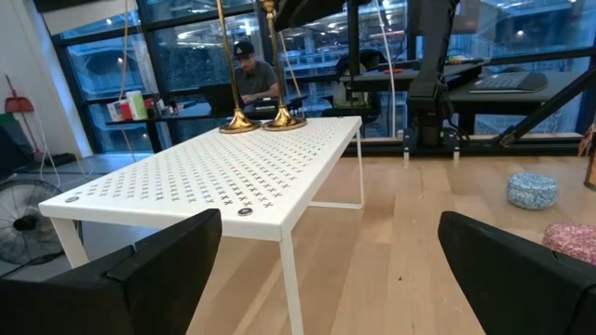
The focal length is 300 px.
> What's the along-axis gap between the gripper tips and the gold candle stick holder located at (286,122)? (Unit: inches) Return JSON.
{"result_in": 13}
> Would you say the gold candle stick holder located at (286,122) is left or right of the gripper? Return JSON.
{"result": "left"}
